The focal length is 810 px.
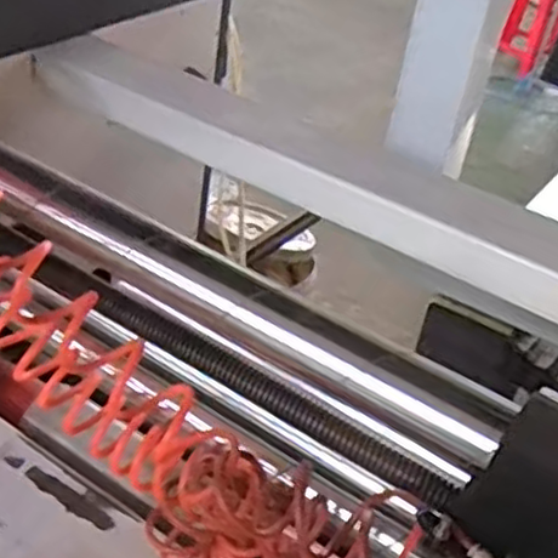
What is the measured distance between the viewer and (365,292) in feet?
8.30

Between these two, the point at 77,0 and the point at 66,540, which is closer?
the point at 66,540

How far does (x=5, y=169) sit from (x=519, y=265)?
0.52 m

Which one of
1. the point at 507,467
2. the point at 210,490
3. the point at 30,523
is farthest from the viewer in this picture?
the point at 30,523

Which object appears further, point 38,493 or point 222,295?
point 38,493

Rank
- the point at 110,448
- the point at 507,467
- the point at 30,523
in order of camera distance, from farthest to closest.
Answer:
the point at 30,523 > the point at 110,448 > the point at 507,467

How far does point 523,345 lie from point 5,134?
3.223ft

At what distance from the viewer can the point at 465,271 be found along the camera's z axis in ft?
2.69

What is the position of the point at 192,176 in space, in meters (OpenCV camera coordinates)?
(-0.149, -0.175, 1.394)

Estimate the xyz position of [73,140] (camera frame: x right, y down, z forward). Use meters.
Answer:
(-0.289, -0.194, 1.132)

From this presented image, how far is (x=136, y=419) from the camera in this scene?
75.5 cm

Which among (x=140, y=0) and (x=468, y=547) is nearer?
(x=468, y=547)

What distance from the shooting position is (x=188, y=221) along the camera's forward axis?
1.44m

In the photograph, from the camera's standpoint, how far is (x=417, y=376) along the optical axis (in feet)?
2.05

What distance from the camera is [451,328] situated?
1.54m

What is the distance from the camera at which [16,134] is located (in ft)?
3.36

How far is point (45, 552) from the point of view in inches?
32.39

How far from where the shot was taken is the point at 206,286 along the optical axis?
0.71 meters

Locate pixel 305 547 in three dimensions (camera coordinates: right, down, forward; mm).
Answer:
(22, 222, 656)

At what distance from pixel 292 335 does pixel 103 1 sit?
0.67 metres

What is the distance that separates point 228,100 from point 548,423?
2.816 ft

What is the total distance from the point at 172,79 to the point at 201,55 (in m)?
0.07

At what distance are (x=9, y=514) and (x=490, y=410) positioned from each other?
543 millimetres
